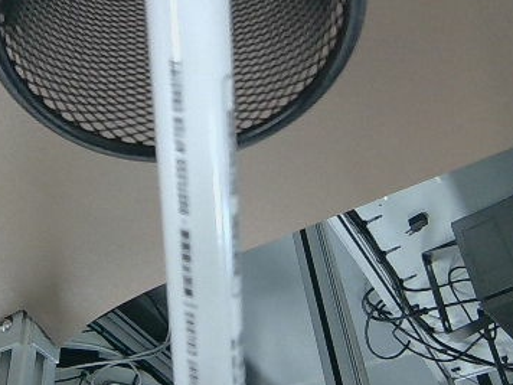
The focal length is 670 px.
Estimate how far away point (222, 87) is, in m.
0.105
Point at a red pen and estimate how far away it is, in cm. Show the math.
Position in the image: (195, 180)
Edges: (160, 199), (235, 195)
Apparent size = √((235 − 160)² + (199 − 195)²) = 75 px
Physical size ≈ 1.3 cm
Distance from the camera = focal length × physical size ÷ apparent size = 670 × 1.3 ÷ 75 = 11.6 cm
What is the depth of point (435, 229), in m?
1.577
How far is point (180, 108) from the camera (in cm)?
10.5
